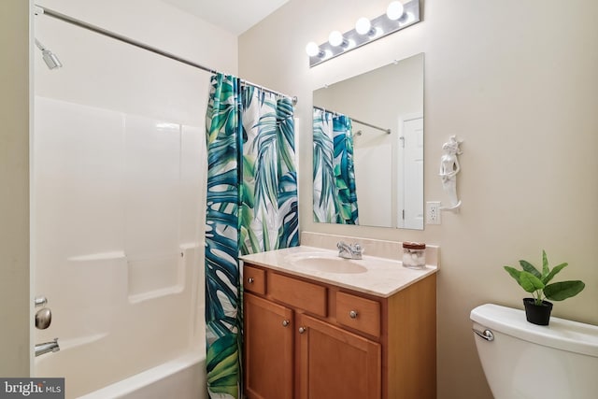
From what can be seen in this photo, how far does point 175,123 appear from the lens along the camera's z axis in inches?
86.3

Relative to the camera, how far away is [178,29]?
2.22 meters

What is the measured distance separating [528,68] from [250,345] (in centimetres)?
193

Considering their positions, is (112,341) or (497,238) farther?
(112,341)

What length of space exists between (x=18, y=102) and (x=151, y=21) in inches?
84.8

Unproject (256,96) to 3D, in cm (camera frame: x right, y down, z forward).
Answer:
(-28, -67, 183)

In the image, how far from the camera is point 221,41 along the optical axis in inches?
98.5

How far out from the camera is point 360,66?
1.76 meters

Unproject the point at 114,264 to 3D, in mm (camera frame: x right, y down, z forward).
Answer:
(-1229, 435, 1875)

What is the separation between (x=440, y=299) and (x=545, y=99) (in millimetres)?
987

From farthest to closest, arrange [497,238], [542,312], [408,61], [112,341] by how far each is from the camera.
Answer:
[112,341], [408,61], [497,238], [542,312]

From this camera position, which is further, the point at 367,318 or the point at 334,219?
the point at 334,219

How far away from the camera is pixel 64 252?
1.70m

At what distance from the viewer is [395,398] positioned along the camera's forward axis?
112cm

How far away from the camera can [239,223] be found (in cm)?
170

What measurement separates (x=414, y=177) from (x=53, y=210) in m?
2.09

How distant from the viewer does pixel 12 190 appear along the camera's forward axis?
396mm

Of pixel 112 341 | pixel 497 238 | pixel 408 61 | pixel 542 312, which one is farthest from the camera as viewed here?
pixel 112 341

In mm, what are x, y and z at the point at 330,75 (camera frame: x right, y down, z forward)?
(213, -846, 1918)

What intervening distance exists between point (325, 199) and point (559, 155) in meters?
1.21

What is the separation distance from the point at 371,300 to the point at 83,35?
2285 mm

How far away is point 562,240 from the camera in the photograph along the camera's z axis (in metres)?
1.11
